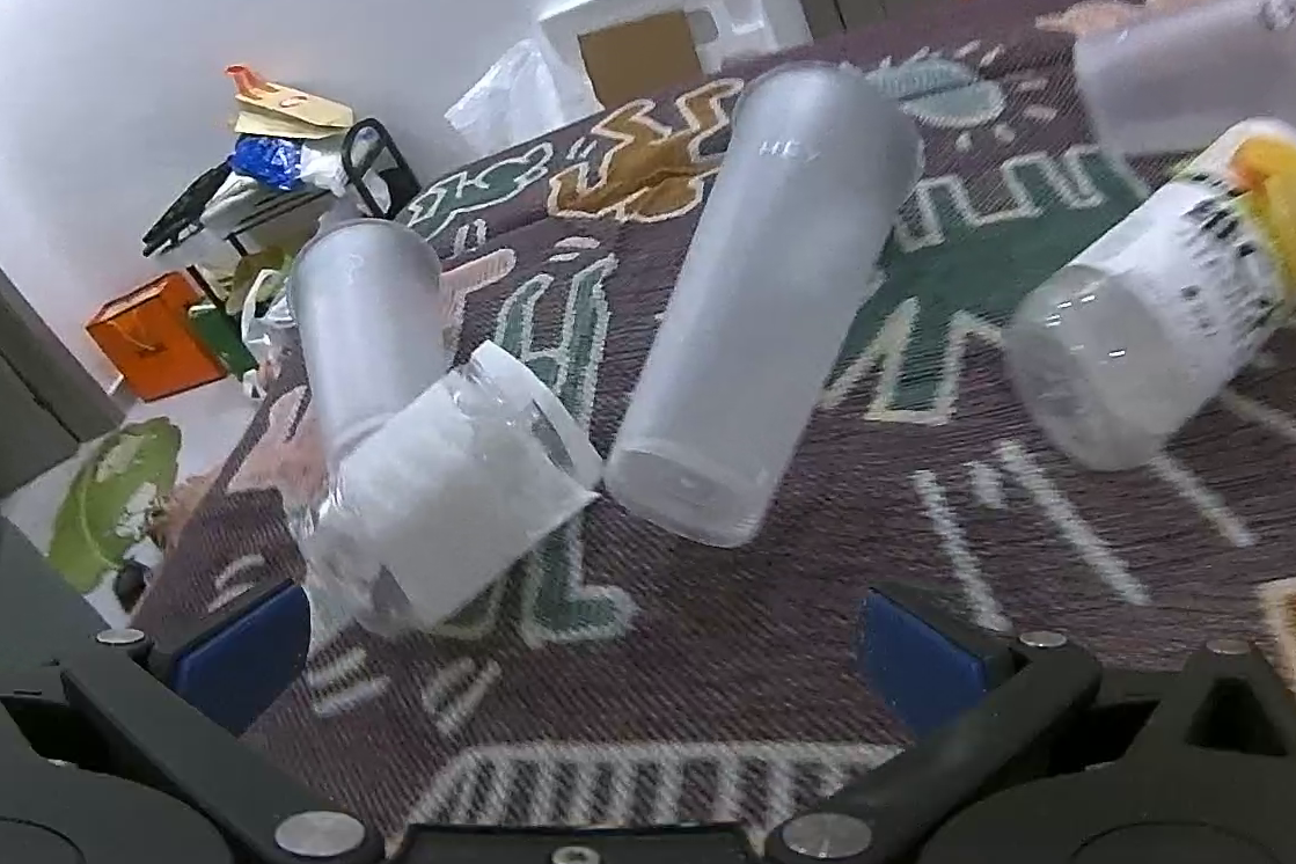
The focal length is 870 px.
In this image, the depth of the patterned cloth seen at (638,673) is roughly 26.2 cm.
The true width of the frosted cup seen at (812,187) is 6.2 cm.
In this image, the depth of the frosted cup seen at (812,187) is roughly 30.0 cm.
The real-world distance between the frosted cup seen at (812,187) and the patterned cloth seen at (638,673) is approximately 18.0 cm.
